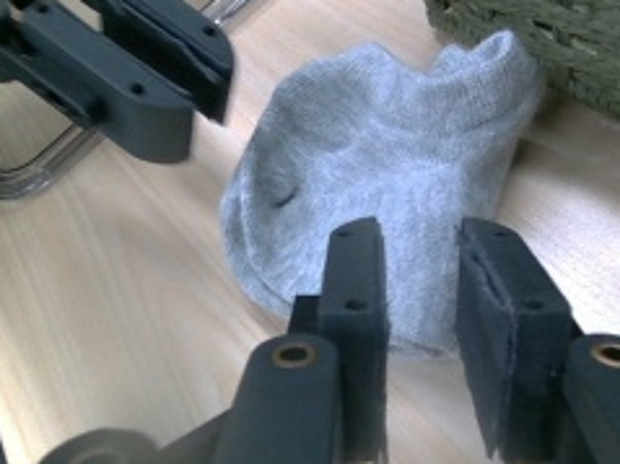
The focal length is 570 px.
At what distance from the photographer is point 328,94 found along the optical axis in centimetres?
14.5

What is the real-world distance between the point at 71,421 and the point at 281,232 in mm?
95

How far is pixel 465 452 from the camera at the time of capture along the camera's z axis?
0.128 m

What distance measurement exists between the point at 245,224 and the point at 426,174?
0.181 feet

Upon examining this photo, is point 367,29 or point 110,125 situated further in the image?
point 367,29

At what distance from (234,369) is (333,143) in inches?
2.82

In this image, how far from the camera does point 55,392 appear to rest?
7.65 inches

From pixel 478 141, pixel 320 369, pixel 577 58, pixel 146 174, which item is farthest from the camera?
pixel 146 174

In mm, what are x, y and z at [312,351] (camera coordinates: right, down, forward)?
(0, 14, 65)

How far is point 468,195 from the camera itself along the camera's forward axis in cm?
12.1

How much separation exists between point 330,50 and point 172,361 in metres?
0.126

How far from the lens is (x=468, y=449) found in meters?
0.128

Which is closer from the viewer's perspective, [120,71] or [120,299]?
[120,71]

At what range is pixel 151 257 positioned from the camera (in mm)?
205

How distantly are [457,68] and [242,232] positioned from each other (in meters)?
0.074

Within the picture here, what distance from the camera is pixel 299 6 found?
0.785ft

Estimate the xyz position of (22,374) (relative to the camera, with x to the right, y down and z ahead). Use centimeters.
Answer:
(-9.8, 4.9, 20.5)

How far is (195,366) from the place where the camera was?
0.174 metres

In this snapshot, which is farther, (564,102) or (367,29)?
(367,29)

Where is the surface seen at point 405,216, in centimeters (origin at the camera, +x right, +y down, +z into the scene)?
(2.1, -0.3, 12.0)

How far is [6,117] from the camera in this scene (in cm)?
29.3

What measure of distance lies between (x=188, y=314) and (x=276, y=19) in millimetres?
132

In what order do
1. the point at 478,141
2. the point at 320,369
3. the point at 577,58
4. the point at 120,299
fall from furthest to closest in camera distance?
the point at 120,299
the point at 577,58
the point at 478,141
the point at 320,369
